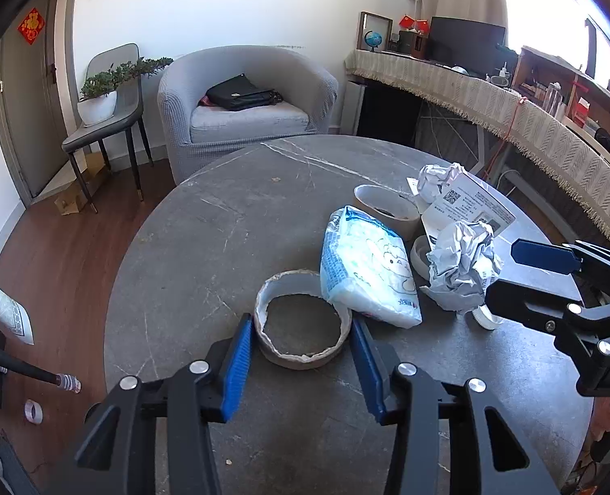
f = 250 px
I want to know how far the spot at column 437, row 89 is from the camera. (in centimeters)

79.7

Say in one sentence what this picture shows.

A robot gripper reaches towards a roll of tape on a cluttered round grey table in a room with an armchair, a plant on a chair and a cloth-covered desk.

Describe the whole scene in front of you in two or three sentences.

My gripper's dark jaws with blue tips are positioned over a round grey table holding rolls of tape, a white-and-blue plastic packet and crumpled silvery foil. Behind the table are a light grey armchair with a black bag on it, and a chair with a potted plant. To the right, a long desk covered with a lace-edged cloth holds a dark screen and various small items near a bright window.

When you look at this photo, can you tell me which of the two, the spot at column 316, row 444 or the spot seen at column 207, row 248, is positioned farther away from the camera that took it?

spot seen at column 207, row 248

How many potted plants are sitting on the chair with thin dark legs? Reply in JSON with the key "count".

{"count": 1}

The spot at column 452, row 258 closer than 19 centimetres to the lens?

Yes

